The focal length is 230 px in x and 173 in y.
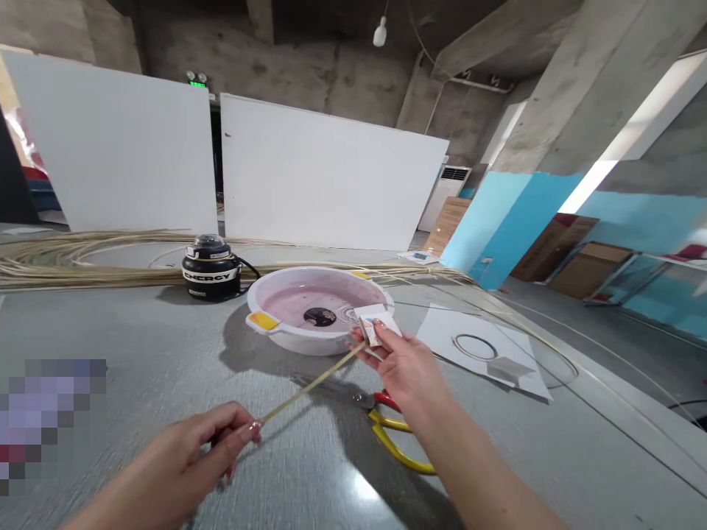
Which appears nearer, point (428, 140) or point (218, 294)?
point (218, 294)

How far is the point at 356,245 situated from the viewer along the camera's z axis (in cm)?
106.8

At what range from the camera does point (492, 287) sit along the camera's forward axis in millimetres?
3163

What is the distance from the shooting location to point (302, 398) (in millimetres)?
333

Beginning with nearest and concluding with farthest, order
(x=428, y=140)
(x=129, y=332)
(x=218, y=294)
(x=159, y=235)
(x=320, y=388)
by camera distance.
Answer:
1. (x=320, y=388)
2. (x=129, y=332)
3. (x=218, y=294)
4. (x=159, y=235)
5. (x=428, y=140)

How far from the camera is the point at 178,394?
0.307 metres

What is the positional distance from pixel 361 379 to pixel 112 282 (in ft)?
2.035

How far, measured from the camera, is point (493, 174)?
2350 millimetres

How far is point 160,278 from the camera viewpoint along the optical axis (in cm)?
52.4

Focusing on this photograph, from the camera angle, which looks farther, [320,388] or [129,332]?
[129,332]

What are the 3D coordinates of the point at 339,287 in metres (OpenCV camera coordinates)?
(-0.036, 0.072, 0.575)

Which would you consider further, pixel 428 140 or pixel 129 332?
pixel 428 140

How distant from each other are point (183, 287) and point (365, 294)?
1.480 feet

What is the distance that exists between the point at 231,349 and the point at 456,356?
0.436 metres

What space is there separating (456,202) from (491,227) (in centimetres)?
78.6

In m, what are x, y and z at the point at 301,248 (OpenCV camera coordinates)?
(-0.227, -0.096, 0.981)

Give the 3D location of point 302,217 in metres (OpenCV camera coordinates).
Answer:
(-0.209, -0.259, 0.925)

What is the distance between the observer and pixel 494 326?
0.634m

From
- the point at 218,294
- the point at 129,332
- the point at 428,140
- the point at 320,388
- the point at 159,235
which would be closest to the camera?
the point at 320,388

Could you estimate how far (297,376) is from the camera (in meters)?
0.371

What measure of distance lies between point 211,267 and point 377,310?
0.379 metres

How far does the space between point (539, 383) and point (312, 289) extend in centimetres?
52.0

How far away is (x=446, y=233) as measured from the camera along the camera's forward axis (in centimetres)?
311.7
